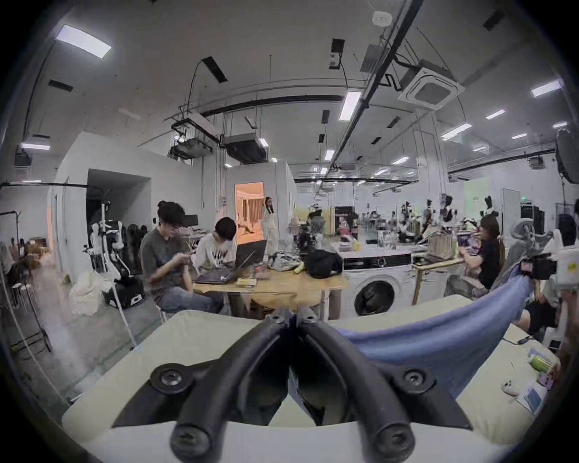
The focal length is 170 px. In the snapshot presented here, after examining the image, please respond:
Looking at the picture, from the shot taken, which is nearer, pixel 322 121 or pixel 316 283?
pixel 316 283

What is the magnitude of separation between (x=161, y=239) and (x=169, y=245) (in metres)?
0.09

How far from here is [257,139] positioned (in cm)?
462.2

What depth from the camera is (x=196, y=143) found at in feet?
13.76

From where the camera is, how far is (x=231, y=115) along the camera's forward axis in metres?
5.21

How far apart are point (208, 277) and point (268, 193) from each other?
5.26m

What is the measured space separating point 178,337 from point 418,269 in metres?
1.68

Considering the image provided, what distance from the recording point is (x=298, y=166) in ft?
26.70

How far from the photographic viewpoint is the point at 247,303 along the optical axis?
1.55 m

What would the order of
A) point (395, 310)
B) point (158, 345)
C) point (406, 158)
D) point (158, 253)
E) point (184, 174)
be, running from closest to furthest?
point (158, 345)
point (395, 310)
point (158, 253)
point (184, 174)
point (406, 158)

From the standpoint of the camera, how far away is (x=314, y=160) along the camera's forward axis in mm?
8260

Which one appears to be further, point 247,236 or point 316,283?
point 247,236

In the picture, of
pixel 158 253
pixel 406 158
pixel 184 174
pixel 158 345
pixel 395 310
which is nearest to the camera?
pixel 158 345

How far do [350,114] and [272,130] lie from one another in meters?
4.60

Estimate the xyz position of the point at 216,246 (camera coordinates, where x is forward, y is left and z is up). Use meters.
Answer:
(1.633, 0.746, -0.141)

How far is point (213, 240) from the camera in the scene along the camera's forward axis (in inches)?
64.00

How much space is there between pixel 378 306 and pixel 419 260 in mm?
521

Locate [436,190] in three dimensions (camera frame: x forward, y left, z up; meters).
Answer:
(4.682, -5.375, 1.514)

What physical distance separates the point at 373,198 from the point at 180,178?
27.159 feet

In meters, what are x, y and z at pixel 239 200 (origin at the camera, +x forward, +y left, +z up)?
(6.193, 1.870, 1.173)

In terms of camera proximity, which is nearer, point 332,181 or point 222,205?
point 222,205

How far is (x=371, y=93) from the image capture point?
2.52m

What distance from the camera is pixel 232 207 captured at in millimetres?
6089
